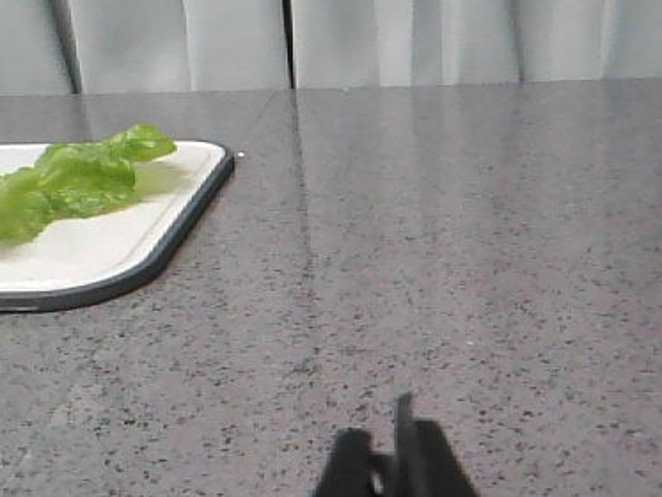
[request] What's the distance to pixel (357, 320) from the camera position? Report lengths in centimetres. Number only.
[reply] 36.2
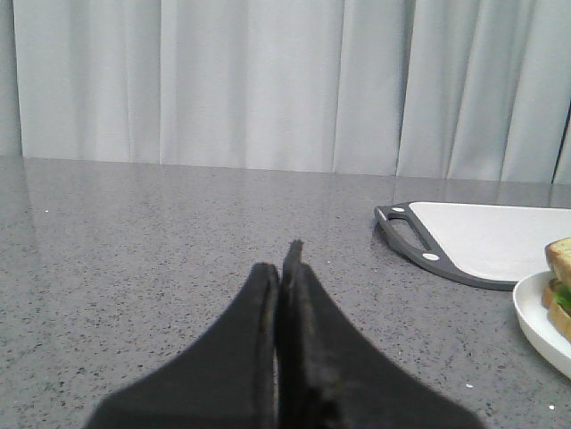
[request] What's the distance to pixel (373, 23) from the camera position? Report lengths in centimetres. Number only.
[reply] 72.0
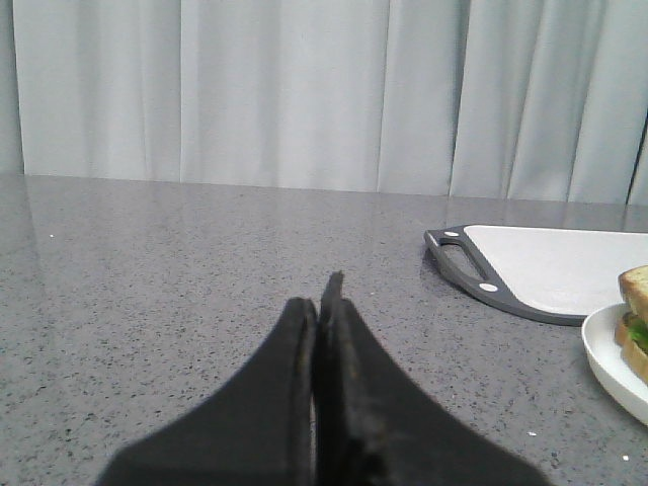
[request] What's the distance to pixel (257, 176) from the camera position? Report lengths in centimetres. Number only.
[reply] 79.3
